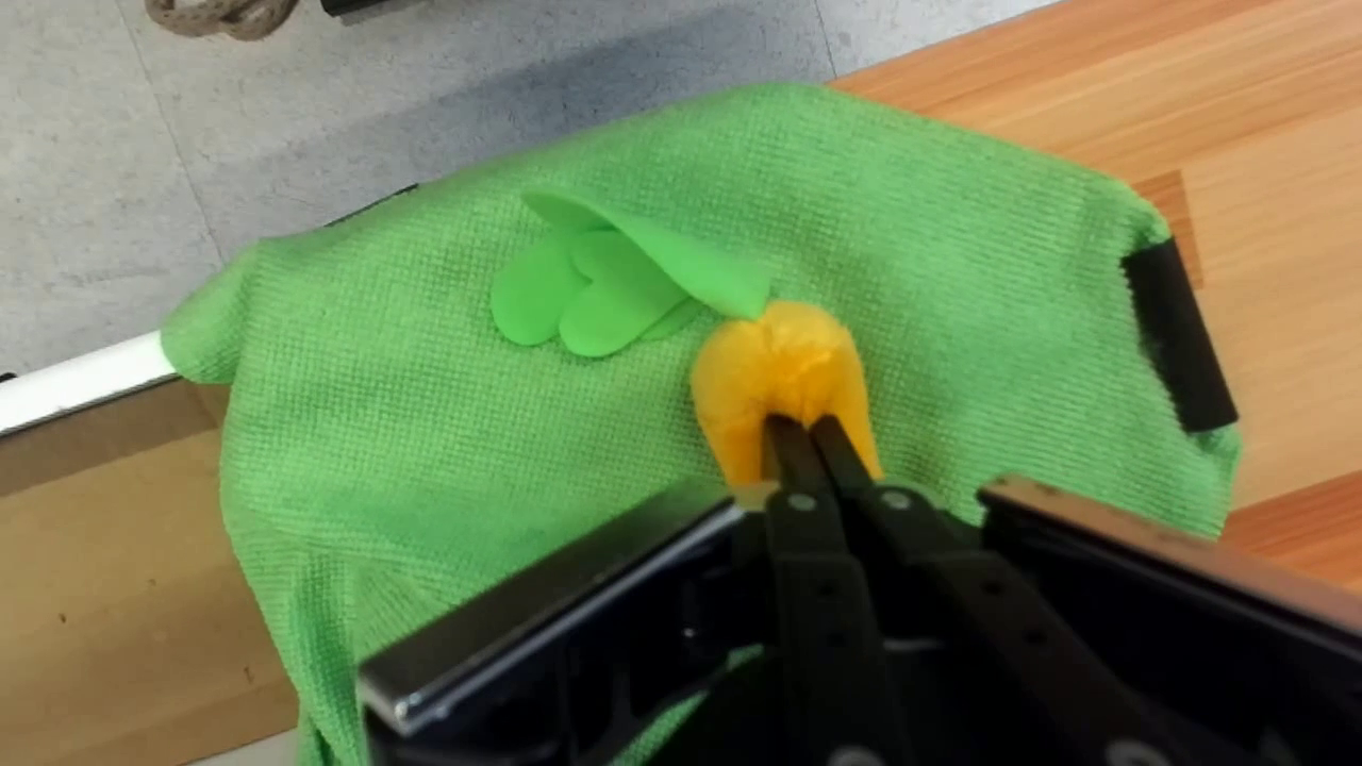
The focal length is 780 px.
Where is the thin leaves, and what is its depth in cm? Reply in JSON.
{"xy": [617, 303], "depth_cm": 19.2}
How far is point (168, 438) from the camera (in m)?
0.29
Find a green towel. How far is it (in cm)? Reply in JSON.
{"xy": [458, 426], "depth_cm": 19.8}
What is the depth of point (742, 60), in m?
0.73
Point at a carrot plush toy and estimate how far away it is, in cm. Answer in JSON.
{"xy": [782, 367], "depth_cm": 17.0}
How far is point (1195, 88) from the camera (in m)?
0.19
